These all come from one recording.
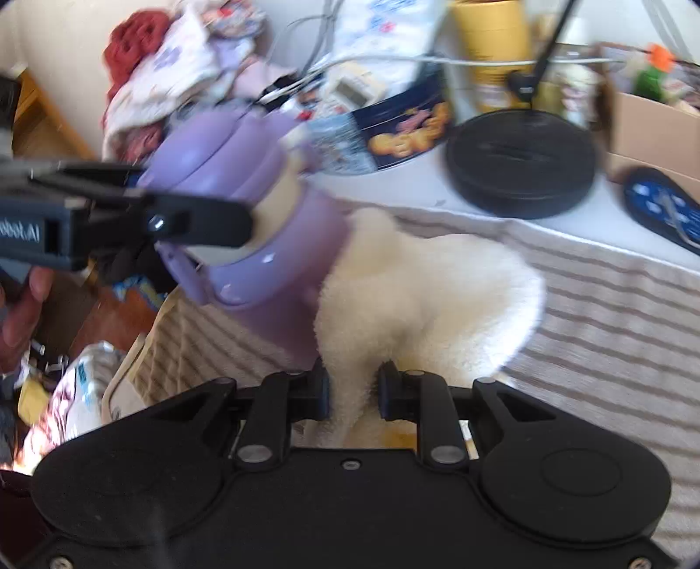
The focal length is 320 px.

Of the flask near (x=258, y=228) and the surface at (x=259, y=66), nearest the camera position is the flask near (x=258, y=228).
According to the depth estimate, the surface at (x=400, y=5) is 21 cm from the camera.
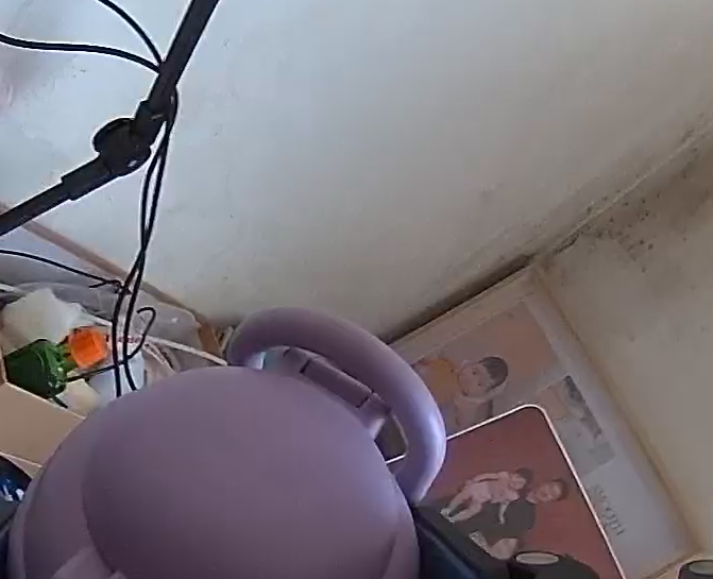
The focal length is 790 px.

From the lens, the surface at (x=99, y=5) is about 50 cm away.
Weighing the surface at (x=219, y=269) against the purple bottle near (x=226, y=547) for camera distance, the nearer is the purple bottle near (x=226, y=547).
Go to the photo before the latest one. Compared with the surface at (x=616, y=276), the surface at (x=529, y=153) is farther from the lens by 7 cm.
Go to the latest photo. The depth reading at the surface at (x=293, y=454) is 11 cm.
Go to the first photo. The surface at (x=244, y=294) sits 15 cm from the camera.
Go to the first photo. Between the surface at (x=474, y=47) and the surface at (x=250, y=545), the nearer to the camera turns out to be the surface at (x=250, y=545).
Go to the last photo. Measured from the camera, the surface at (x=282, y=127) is 64 cm away.
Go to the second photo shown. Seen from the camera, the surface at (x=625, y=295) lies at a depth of 84 cm.
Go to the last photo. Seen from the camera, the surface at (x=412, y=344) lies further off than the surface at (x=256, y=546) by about 80 cm.
